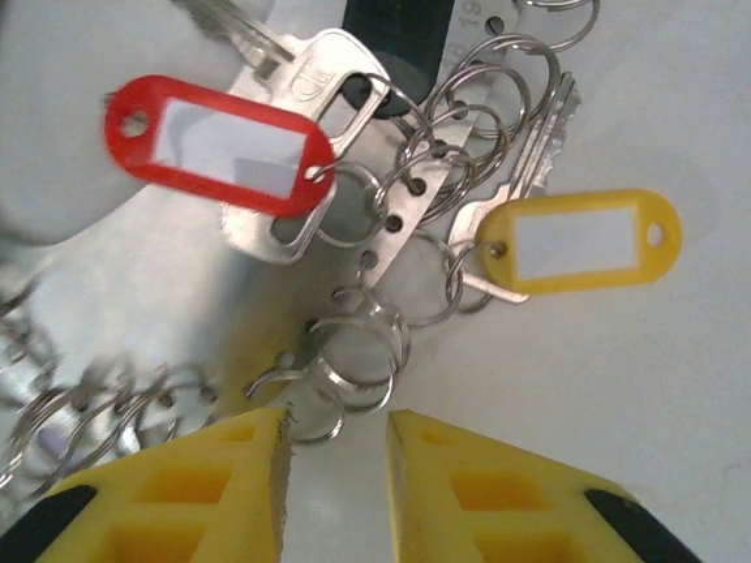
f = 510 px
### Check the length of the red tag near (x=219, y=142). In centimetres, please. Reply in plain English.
The longest side of the red tag near (x=219, y=142) is approximately 5.0 centimetres.

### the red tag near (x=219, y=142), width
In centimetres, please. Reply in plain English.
The true width of the red tag near (x=219, y=142) is 2.2 centimetres.

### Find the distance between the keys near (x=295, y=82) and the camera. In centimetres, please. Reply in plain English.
Seen from the camera, the keys near (x=295, y=82) lies at a depth of 11.0 centimetres.

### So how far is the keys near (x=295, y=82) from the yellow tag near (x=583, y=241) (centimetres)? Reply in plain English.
The yellow tag near (x=583, y=241) lies at a distance from the keys near (x=295, y=82) of about 7.6 centimetres.

